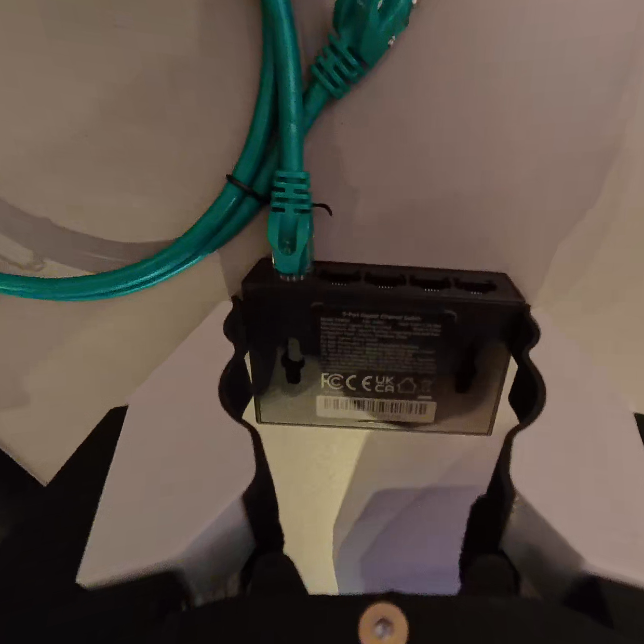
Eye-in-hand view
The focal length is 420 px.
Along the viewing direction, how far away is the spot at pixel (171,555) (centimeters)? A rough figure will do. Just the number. 6
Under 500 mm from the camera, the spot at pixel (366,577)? Yes.
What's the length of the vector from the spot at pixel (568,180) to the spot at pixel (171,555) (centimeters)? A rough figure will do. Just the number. 14
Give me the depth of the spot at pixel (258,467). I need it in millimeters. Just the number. 75
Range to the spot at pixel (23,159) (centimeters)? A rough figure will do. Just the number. 14
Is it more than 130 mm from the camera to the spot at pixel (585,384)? No.
